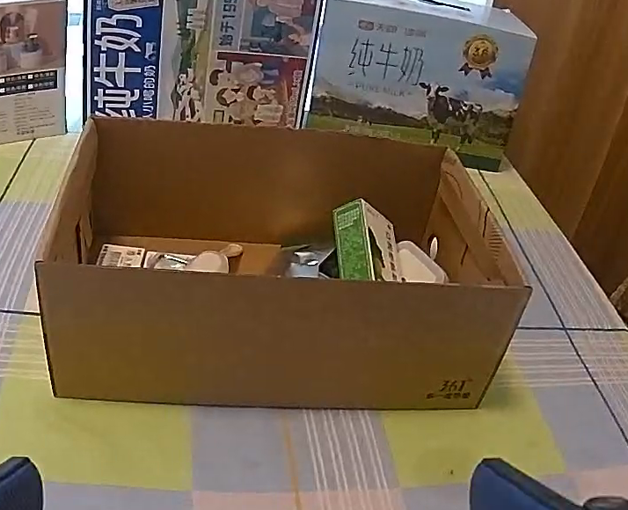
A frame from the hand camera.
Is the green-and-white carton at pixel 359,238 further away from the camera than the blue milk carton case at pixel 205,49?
No
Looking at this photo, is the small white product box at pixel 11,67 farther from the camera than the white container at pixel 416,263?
Yes
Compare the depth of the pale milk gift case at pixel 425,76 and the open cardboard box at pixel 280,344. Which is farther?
The pale milk gift case
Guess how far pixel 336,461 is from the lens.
Around 0.444 metres
